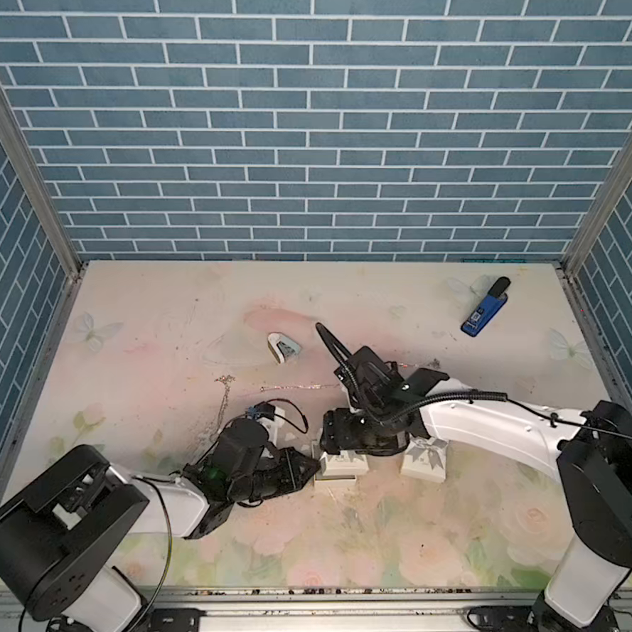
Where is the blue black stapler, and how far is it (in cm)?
(495, 296), 112.1 cm
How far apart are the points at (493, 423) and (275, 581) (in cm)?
45.6
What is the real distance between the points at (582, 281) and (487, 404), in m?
0.839
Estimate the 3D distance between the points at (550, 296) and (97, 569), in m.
1.074
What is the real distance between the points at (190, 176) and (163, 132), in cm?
10.8
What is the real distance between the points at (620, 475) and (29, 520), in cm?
55.8
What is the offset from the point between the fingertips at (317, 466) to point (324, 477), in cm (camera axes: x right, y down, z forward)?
1.1, 1.3, -1.6
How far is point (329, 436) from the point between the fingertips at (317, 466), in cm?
10.8
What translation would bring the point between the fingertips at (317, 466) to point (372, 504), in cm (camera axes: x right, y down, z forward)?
9.2, 6.2, -0.4
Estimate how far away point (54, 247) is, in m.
1.193
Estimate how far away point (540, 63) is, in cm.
91.3
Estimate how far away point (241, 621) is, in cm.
76.9
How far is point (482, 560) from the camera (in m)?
0.828
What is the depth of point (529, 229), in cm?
121.0
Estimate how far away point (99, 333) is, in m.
1.110
